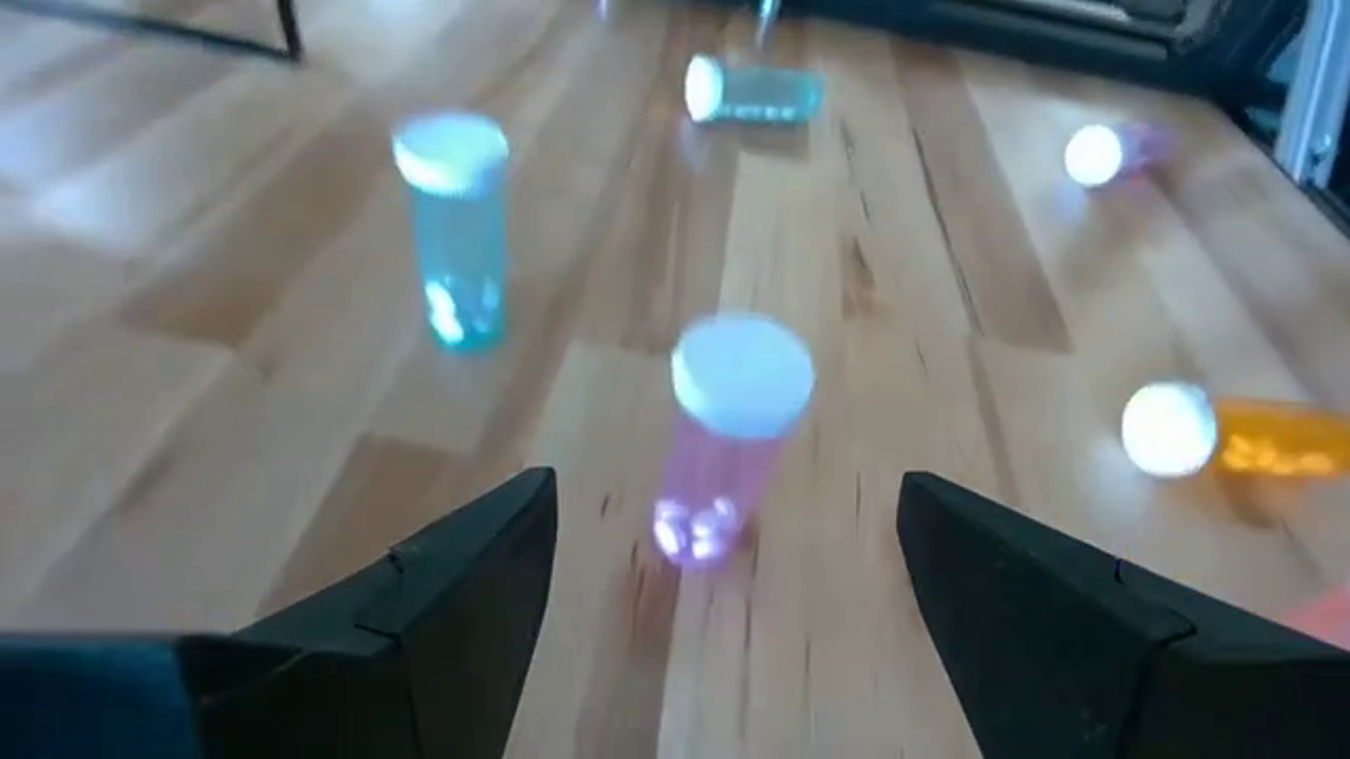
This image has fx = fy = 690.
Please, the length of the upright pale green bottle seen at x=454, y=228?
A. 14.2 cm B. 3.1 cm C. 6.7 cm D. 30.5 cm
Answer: C. 6.7 cm
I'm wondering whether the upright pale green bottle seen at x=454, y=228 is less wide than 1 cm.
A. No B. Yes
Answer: A. No
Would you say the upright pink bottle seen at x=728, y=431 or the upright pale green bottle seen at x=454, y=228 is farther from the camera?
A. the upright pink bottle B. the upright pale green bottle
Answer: B. the upright pale green bottle
